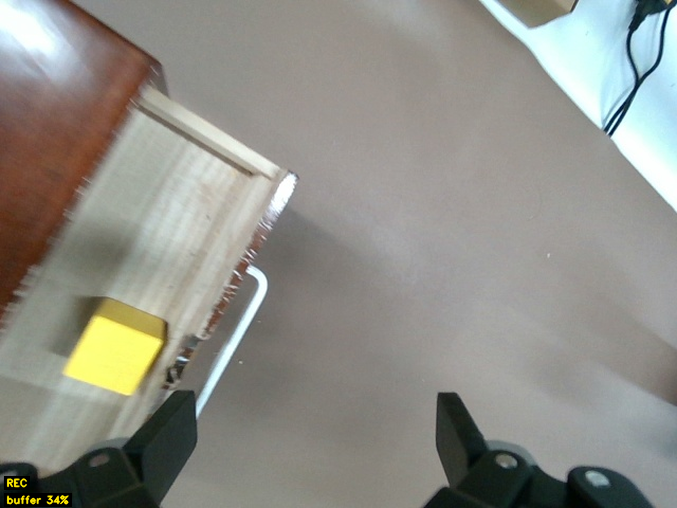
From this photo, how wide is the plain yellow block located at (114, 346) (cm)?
~5cm
